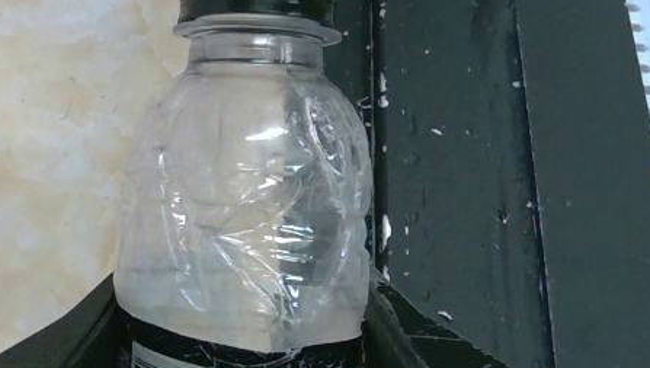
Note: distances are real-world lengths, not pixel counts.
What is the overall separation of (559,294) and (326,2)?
0.581ft

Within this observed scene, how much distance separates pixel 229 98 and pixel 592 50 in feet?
0.779

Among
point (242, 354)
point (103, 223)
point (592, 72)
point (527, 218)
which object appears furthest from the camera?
point (592, 72)

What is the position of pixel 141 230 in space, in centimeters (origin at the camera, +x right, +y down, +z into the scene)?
(-3.2, 0.8, 10.6)

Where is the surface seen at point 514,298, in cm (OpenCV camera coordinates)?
(7.1, 4.4, 25.0)

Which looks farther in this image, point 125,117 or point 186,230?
point 125,117

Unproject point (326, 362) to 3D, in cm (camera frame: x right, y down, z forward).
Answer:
(0.0, 2.9, 10.3)

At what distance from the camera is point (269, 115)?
10.5 centimetres

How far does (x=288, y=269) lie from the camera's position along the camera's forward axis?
0.332 feet

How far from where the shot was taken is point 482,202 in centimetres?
26.3

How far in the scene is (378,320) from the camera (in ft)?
0.366

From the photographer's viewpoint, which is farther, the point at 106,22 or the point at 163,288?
the point at 106,22

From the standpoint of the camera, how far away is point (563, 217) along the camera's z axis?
0.859 ft

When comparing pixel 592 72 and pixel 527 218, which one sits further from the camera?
pixel 592 72

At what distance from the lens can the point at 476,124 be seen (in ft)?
0.907

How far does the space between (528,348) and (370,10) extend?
0.528ft

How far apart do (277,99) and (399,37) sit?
19.5 centimetres

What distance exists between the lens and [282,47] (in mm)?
109

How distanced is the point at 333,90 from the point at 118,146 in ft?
0.525

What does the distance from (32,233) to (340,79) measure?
0.146 metres

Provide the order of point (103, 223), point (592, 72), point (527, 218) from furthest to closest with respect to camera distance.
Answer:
point (592, 72)
point (527, 218)
point (103, 223)

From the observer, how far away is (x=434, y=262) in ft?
0.823

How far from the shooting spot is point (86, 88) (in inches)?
10.17
